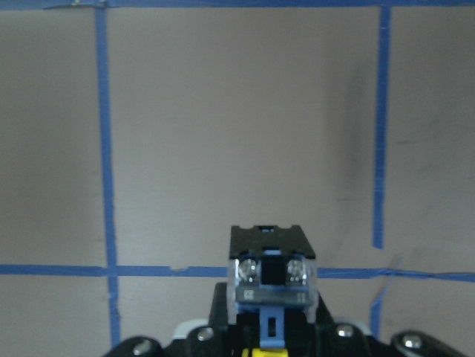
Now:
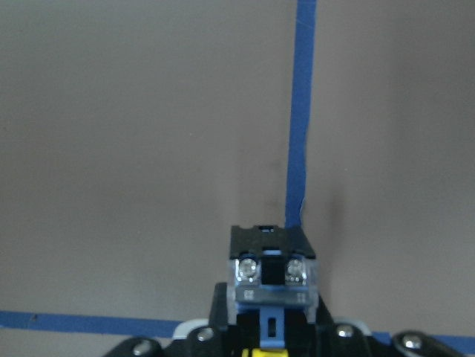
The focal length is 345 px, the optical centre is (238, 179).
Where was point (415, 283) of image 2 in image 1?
[181, 237]
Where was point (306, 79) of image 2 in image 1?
[110, 123]
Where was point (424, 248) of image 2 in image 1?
[185, 217]
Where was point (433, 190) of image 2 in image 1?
[186, 184]
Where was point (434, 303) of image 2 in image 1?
[193, 248]
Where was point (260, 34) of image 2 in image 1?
[81, 97]
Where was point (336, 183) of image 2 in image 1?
[132, 182]
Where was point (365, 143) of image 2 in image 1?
[146, 158]
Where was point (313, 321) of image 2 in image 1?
on the gripper
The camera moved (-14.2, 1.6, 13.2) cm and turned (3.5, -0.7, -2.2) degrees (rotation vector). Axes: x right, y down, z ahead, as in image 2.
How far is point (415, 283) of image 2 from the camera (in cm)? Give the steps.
In image 1: (181, 237)
Lens distortion: small
With the camera's turn undone = (181, 237) rotated by (-3.5, 0.7, 2.2) degrees = (182, 257)
Parallax in x = 182 - 415 = -233 px
Pixels from centre = 182 - 238 = -56 px
Depth = (focal length * move right - pixels from centre * move ahead) / parallax = (345 * (-14.2) - (-56) * 13.2) / (-233) = (-4899 - (-739.2)) / (-233) = -4159.8 / (-233) = 17.9 cm
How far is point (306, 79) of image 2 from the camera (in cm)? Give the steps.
In image 1: (110, 123)
Lens distortion: small
With the camera's turn undone = (110, 123) rotated by (-3.5, 0.7, 2.2) degrees = (118, 140)
Parallax in x = 118 - 306 = -188 px
Pixels from centre = 118 - 238 = -120 px
Depth = (focal length * move right - pixels from centre * move ahead) / parallax = (345 * (-14.2) - (-120) * 13.2) / (-188) = (-4899 - (-1584)) / (-188) = -3315 / (-188) = 17.6 cm
